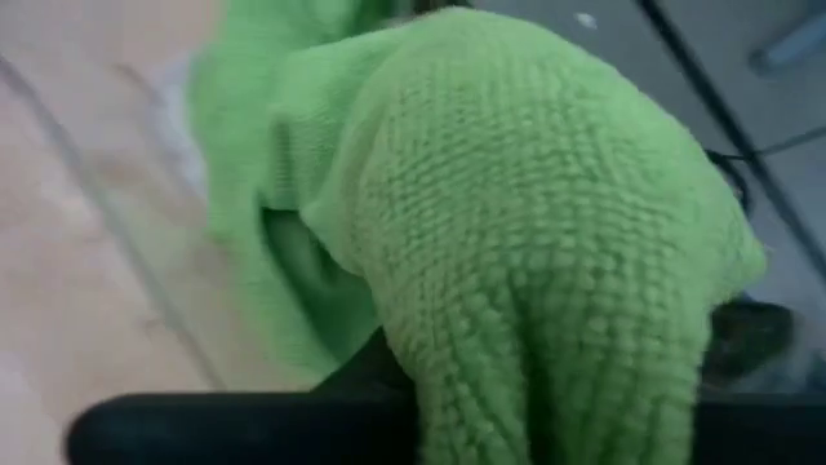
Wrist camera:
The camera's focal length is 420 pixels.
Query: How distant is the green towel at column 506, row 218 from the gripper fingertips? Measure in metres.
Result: That's about 0.052 metres.
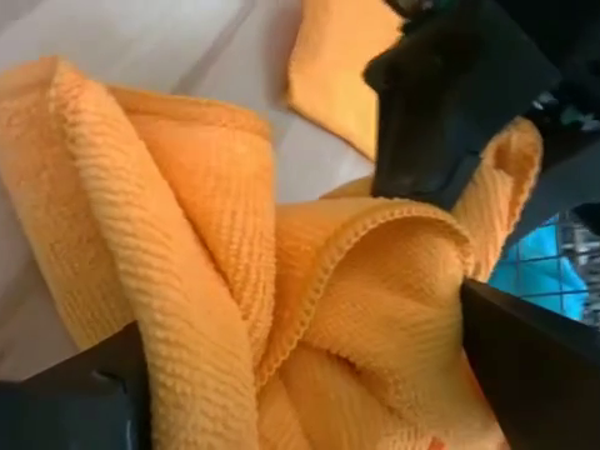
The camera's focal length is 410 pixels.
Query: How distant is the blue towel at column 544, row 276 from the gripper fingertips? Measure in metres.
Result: That's about 0.265 metres.
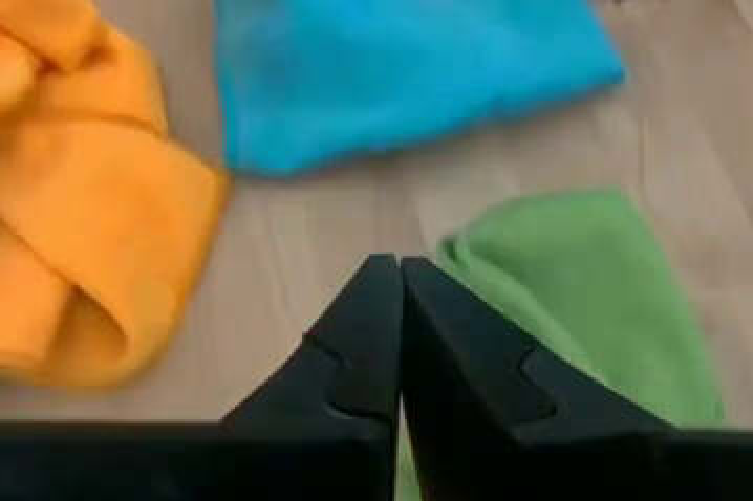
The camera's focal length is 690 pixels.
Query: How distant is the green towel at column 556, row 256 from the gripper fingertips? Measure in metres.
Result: That's about 0.160 metres.
